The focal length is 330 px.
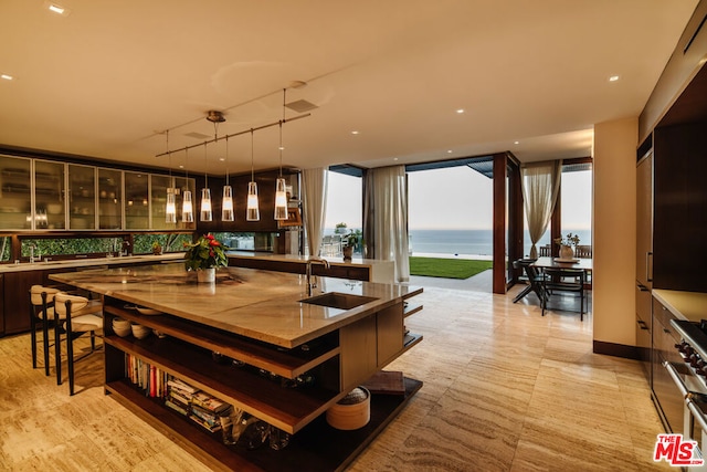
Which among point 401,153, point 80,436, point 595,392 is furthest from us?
point 401,153

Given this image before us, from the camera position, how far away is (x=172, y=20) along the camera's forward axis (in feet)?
5.70

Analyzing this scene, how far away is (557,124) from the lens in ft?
12.0

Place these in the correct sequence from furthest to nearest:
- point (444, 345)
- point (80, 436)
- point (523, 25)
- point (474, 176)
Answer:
point (474, 176), point (444, 345), point (80, 436), point (523, 25)

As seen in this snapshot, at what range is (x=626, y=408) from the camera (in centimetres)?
248

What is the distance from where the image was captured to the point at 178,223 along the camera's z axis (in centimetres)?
647

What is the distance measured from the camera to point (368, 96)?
9.32 feet

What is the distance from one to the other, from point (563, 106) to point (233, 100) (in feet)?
9.97

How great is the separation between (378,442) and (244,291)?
4.74 feet

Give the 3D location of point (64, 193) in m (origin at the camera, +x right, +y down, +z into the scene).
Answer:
(-4.33, -0.63, 4.88)

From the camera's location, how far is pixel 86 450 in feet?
6.74

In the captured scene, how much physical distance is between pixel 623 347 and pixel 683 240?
1.56 metres

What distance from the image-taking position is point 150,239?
6.17m

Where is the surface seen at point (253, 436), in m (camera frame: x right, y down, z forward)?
(-0.63, 1.25, 2.04)

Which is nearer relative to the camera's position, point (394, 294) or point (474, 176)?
point (394, 294)

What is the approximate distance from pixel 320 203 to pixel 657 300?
542cm

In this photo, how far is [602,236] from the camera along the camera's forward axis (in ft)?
11.5

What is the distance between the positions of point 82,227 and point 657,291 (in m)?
7.03

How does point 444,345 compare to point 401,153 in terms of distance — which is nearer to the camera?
point 444,345

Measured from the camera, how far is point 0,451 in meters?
2.05

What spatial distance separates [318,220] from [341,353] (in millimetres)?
5203

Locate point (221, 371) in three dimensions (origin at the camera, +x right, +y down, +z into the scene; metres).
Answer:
(-0.85, 0.87, 2.09)

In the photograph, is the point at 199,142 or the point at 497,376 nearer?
the point at 497,376
